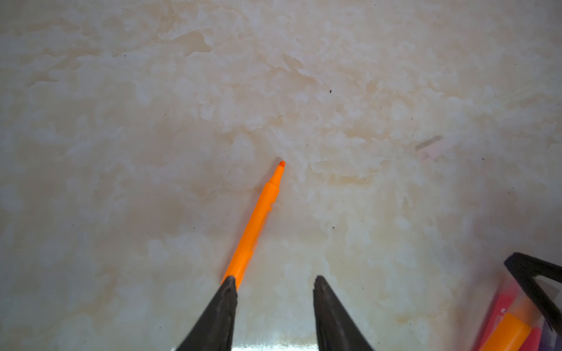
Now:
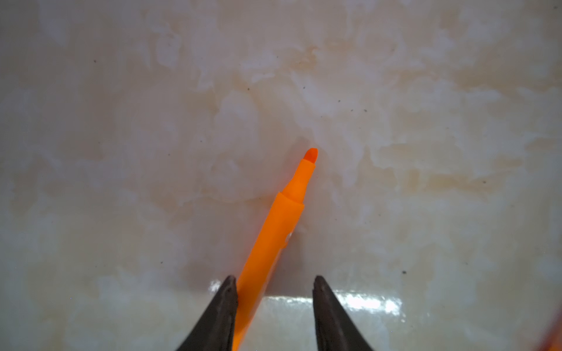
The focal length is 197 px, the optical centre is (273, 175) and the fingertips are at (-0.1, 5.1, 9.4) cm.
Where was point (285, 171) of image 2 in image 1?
[269, 173]
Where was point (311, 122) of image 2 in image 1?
[281, 149]
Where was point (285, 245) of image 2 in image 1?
[270, 210]
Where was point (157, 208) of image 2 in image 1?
[194, 194]
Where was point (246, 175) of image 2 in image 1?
[247, 176]
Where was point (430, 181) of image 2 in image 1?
[340, 179]
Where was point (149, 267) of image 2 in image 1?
[185, 231]
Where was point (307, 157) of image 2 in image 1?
[280, 164]
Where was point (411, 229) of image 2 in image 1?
[334, 203]
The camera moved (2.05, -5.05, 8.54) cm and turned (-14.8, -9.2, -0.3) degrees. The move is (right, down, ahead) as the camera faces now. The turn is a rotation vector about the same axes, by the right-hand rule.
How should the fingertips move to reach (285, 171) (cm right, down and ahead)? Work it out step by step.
In image 1: (269, 173)
Lens distortion: small
Corrected for the turn = (269, 173) rotated by (14.8, 9.2, 0.3) degrees = (302, 120)
Shift in y = 120 - 171 = -51 px
Pixels from centre = 120 - 175 = -55 px
Depth = (focal length * move down - pixels from centre * move ahead) / shift = (197 * (-5.05) - (-55) * 8.54) / (-51) = (-994.85 - (-469.7)) / (-51) = -525.15 / (-51) = 10.3 cm
Right of the camera = (x - centre x) * depth / focal length = (285 - 273) * 10.3 / 197 = 0.6 cm
Down from the camera = (y - centre y) * depth / focal length = (171 - 175) * 10.3 / 197 = -0.2 cm
Offset = (right, down, depth) - fingertips = (0.6, -0.2, 10.3) - (-0.1, 5.1, 9.4) = (0.7, -5.3, 0.9) cm
Would closing now pinch that exact spot? no
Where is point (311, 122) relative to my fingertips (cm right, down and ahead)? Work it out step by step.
In image 1: (281, 149)
Lens distortion: small
Corrected for the turn = (281, 149) rotated by (14.8, 9.2, 0.3) degrees = (315, 93)
Shift in y = 93 - 122 = -29 px
Pixels from centre = 93 - 175 = -82 px
Depth = (focal length * move down - pixels from centre * move ahead) / shift = (197 * (-5.05) - (-82) * 8.54) / (-29) = (-994.85 - (-700.28)) / (-29) = -294.57 / (-29) = 10.2 cm
Right of the camera: about 1.9 cm
Down from the camera: about -2.6 cm
Offset = (right, down, depth) - fingertips = (1.9, -2.6, 10.2) - (-0.1, 5.1, 9.4) = (2.0, -7.7, 0.8) cm
Would closing now pinch that exact spot? no
